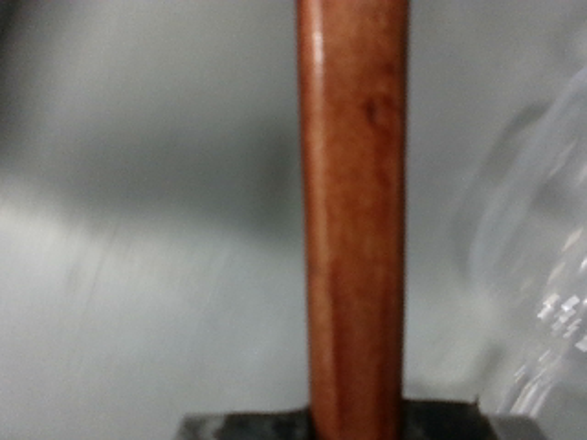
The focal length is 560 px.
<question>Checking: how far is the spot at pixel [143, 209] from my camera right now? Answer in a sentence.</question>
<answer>The spot at pixel [143, 209] is at a depth of 205 millimeters.</answer>
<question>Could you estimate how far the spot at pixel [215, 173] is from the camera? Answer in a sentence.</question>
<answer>The camera sees the spot at pixel [215, 173] at a depth of 209 millimeters.</answer>
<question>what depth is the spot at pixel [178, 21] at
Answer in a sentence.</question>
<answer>Measured from the camera, the spot at pixel [178, 21] is 197 millimeters away.</answer>
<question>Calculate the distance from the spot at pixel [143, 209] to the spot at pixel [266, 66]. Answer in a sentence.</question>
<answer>The real-world distance between the spot at pixel [143, 209] and the spot at pixel [266, 66] is approximately 69 millimeters.</answer>
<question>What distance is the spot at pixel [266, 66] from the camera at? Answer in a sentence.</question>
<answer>The scene depth at the spot at pixel [266, 66] is 206 millimeters.</answer>
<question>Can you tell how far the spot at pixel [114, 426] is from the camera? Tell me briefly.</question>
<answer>The spot at pixel [114, 426] sits 215 millimeters from the camera.</answer>
